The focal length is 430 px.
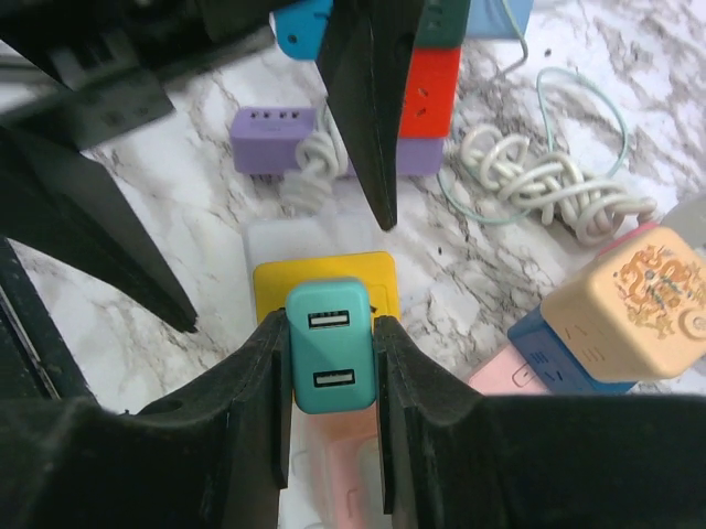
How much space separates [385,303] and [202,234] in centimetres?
21.7

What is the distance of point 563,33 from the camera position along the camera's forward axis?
1.314ft

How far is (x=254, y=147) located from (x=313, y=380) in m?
0.240

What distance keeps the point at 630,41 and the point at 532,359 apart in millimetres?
327

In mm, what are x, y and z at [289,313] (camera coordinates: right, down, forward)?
(-20, 14, 131)

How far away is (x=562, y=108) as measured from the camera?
1.252ft

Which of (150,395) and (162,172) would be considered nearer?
(150,395)

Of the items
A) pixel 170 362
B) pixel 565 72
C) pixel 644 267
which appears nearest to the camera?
pixel 644 267

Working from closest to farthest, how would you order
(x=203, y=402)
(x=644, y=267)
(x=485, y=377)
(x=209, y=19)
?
1. (x=203, y=402)
2. (x=209, y=19)
3. (x=644, y=267)
4. (x=485, y=377)

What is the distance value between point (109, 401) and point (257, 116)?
239 mm

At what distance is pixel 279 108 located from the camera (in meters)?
0.337

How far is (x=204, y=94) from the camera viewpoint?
373 mm

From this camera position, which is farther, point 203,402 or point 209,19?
point 209,19

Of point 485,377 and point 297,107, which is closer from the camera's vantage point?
point 485,377

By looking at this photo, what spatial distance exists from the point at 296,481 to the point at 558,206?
0.961 ft

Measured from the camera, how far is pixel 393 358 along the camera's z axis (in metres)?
0.103

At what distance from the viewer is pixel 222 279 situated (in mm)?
336

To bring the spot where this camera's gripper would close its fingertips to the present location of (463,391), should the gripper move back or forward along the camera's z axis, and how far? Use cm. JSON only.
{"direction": "back", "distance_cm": 6.8}

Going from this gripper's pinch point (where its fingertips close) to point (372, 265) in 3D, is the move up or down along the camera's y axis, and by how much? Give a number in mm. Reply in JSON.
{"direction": "up", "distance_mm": 20}

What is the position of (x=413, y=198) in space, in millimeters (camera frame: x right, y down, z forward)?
(47, -56, 356)

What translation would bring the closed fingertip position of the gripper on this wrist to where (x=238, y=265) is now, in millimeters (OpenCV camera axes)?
(-85, -21, 190)

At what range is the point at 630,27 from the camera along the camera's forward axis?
1.328 feet

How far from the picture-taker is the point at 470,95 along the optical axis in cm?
38.2

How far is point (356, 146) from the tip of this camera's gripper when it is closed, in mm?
70

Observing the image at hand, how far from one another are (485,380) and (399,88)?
0.223 m

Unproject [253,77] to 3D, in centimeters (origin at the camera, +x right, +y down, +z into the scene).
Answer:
(-9.0, -16.6, 37.8)

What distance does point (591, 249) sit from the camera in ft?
1.154
